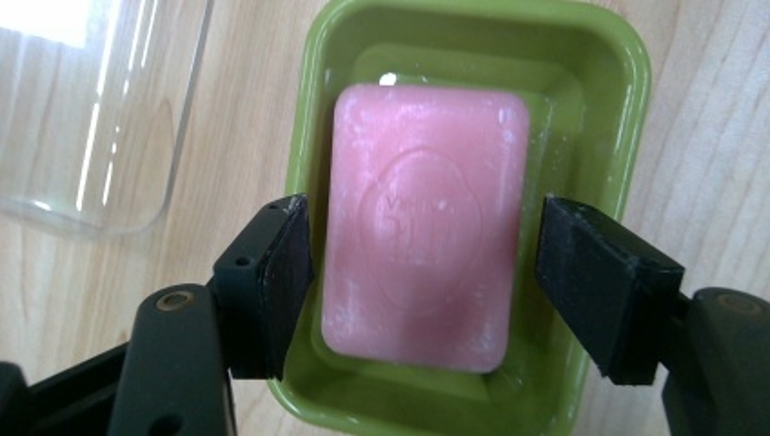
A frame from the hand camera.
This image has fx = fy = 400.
Input: Does the pink soap bar measure less than 0.094 m in width?
a. No
b. Yes
Output: b. Yes
Input: Taking the green soap dish at pixel (549, 49) as the fixed target, in which direction, right or left, must the pink soap bar travel within the frame?
a. right
b. left
Output: a. right
Input: For the green soap dish at pixel (549, 49) to reach the pink soap bar, which vertical direction in the image does it need to move?
a. up
b. down
Output: b. down
